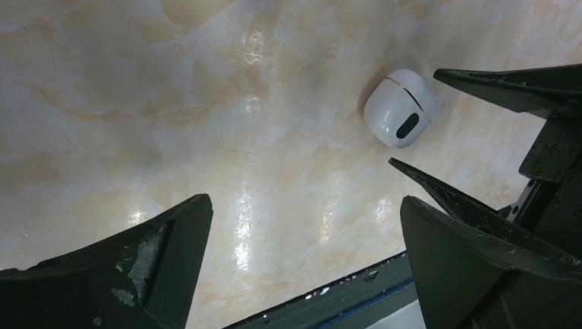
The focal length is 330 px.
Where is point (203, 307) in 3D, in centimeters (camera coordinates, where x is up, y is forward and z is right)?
(-10.3, 23.9, -6.3)

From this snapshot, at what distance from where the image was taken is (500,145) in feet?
1.13

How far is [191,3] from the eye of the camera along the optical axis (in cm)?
13.3

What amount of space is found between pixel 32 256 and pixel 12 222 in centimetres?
2.2

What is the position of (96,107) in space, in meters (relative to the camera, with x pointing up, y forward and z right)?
(0.023, 0.136, -0.080)

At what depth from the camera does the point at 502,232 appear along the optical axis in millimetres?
161

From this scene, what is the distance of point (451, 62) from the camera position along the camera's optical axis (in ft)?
0.76

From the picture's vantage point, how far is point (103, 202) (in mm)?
160

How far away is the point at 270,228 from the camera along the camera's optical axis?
23.0 centimetres

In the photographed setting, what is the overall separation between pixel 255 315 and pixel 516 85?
0.25m

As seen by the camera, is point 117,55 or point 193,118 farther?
point 193,118

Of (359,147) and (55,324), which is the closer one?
(55,324)

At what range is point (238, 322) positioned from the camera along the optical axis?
0.27 m

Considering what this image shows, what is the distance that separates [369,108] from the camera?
0.663 feet

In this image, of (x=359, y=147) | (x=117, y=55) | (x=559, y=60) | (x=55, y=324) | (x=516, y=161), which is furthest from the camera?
(x=516, y=161)

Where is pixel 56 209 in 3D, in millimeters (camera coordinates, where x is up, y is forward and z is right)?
(-20, 151, -105)

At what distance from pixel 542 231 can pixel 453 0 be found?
0.475 feet

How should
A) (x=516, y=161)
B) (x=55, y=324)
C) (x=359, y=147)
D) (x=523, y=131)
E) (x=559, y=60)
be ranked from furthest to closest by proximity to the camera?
1. (x=516, y=161)
2. (x=523, y=131)
3. (x=559, y=60)
4. (x=359, y=147)
5. (x=55, y=324)

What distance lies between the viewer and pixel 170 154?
0.16 metres

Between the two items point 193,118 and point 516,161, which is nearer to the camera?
point 193,118

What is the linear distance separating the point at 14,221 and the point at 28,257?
0.87 inches

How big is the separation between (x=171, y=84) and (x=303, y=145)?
87 millimetres
